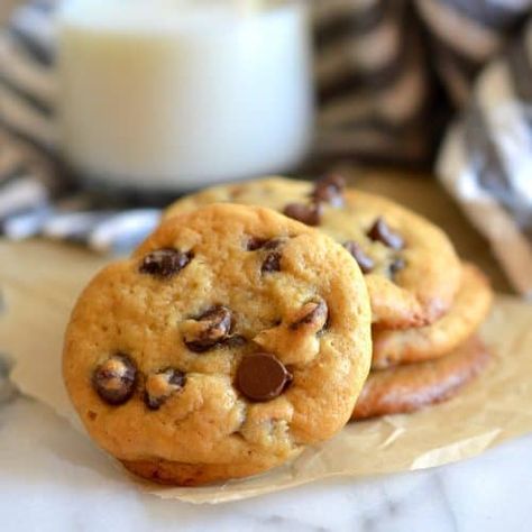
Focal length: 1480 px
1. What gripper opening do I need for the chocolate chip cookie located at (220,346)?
roughly 64 millimeters
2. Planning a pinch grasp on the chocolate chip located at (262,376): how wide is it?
11 millimeters wide.
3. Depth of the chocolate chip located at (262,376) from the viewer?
It's roughly 296 millimeters from the lens.
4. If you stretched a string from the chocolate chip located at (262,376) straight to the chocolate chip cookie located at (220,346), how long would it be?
About 12 millimeters apart.
